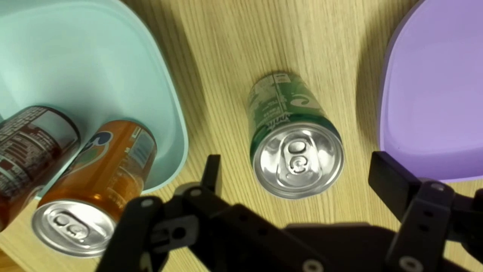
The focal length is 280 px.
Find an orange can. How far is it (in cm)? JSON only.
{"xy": [100, 181], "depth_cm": 18.2}
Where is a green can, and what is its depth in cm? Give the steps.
Location: (296, 135)
Edges: (250, 144), (333, 124)
Size in the image = √((333 − 250)² + (144 − 124)²) = 85 px
Real size ≈ 4.8 cm
Depth = focal length × real size ÷ size in the image = 280 × 4.8 ÷ 85 = 15.8 cm
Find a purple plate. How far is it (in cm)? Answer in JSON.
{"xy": [437, 94], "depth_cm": 25.1}
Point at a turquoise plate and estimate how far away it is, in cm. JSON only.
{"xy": [75, 64], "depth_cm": 23.0}
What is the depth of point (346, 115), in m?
0.260
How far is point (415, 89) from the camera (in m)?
0.249
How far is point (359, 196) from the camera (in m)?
0.308
